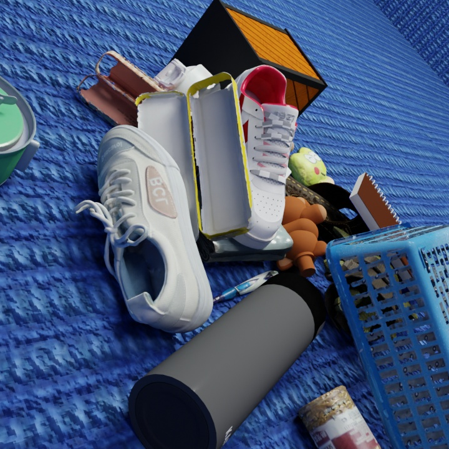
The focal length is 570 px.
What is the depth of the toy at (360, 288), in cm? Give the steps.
Edge pixels: (351, 257), (351, 341)
Physical size across the view ≈ 11.3 cm
Size in pixels = 341 - 257 = 84 px
Distance from the camera = focal length · physical size / size in pixels = 570 · 11.3 / 84 = 76.7 cm
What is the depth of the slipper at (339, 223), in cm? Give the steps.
Edge pixels: (283, 221), (399, 221)
Physical size across the view ≈ 17.9 cm
Size in pixels = 399 - 283 = 116 px
Distance from the camera = focal length · physical size / size in pixels = 570 · 17.9 / 116 = 88.0 cm
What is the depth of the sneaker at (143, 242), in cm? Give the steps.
Edge pixels: (102, 140), (200, 326)
Physical size across the view ≈ 20.5 cm
Size in pixels = √((200 - 102)² + (326 - 140)²) = 210 px
Distance from the camera = focal length · physical size / size in pixels = 570 · 20.5 / 210 = 55.6 cm
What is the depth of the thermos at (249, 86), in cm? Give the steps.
Edge pixels: (170, 62), (290, 173)
Physical size across the view ≈ 22.5 cm
Size in pixels = √((290 - 170)² + (173 - 62)²) = 163 px
Distance from the camera = focal length · physical size / size in pixels = 570 · 22.5 / 163 = 78.7 cm
